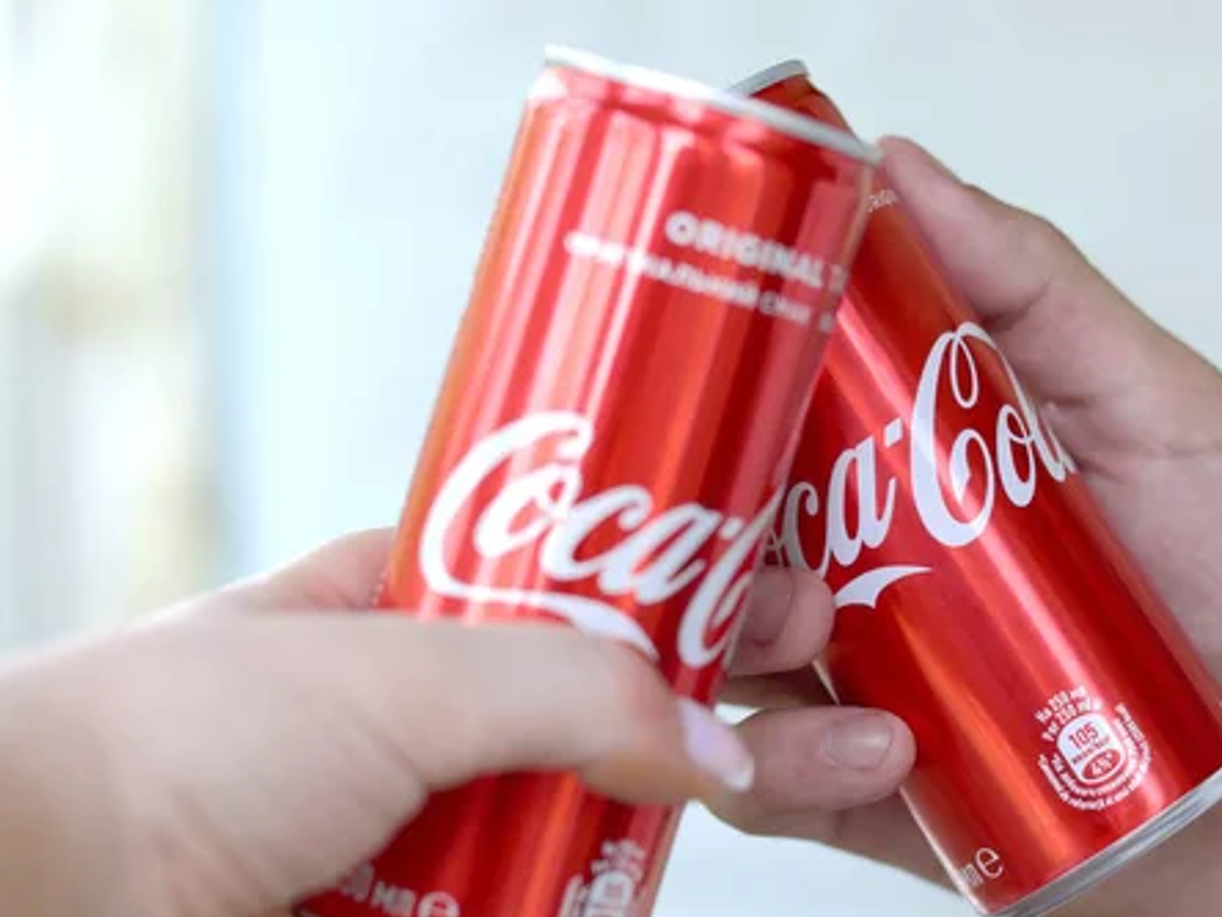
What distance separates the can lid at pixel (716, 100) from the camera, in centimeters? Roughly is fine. Around 37 centimeters.
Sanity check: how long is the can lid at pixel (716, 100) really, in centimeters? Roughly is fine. Around 5 centimeters.
